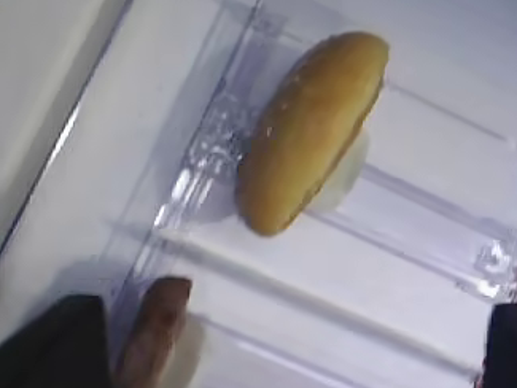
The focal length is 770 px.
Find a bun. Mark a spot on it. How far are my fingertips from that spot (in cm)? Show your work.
Where the fingertips would meet: pixel (303, 338), depth ≈ 12.2 cm
Bun: pixel (318, 108), depth ≈ 28.2 cm
Forward = object depth − fingertip depth = 28.2 − 12.2 = 16.0 cm
Right of the fingertips ≈ 0.5 cm
Down from the fingertips ≈ -5.1 cm
Total distance = √(forward² + right² + down²) = √(16.0² + 0.5² + (-5.1)²) = 16.8 cm
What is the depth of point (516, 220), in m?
0.382
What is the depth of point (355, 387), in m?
0.361
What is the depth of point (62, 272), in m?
0.346
